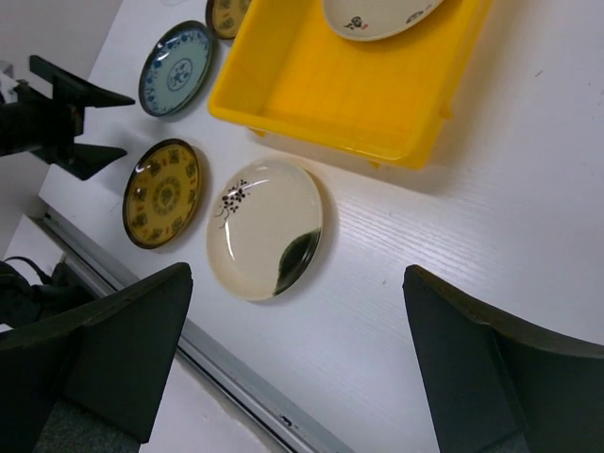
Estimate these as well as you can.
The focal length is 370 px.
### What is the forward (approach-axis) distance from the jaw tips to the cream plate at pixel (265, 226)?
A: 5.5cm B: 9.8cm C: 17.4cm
C

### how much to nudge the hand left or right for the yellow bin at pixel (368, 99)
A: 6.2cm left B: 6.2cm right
B

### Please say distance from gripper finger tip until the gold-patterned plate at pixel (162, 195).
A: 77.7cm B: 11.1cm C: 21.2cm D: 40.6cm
D

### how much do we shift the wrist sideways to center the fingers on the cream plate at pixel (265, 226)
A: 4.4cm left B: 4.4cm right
A

